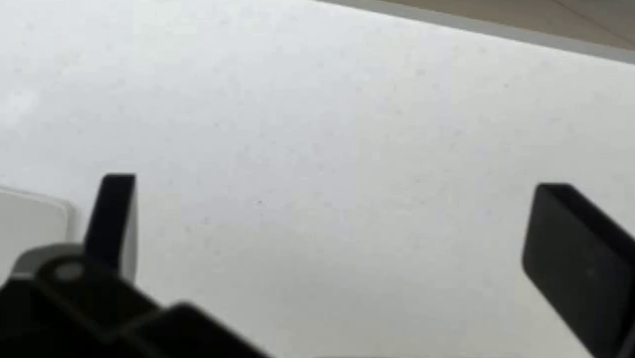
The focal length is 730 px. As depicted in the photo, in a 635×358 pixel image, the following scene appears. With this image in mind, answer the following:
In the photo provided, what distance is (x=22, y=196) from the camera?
421 mm

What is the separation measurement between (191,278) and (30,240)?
0.346ft

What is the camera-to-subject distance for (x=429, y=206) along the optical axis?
456 millimetres

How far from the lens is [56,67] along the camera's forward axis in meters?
0.408

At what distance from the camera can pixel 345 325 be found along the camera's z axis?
0.491 m

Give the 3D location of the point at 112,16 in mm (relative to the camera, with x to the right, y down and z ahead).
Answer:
(-116, -92, 397)

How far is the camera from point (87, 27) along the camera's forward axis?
39.9 centimetres

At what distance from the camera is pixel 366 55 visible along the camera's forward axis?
0.415 m

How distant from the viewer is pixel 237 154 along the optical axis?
1.433 feet

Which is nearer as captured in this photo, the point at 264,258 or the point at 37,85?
the point at 37,85

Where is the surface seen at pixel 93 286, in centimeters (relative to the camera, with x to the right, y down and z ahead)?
(-3.4, 1.6, 10.7)

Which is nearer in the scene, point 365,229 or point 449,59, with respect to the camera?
point 449,59

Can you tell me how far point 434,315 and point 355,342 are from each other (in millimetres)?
54

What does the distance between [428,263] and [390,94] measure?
11.3 cm

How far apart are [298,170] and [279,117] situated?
0.036 meters

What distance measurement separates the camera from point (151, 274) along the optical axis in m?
0.469

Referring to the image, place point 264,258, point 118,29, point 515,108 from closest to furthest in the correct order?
point 118,29 < point 515,108 < point 264,258

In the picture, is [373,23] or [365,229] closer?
[373,23]

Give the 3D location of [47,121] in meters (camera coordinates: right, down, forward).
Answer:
(-0.163, -0.034, 0.422)

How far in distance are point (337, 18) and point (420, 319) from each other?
8.05 inches

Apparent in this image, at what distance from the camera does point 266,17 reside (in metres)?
0.402

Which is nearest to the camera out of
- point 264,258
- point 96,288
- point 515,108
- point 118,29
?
point 96,288

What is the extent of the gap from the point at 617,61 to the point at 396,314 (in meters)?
0.199
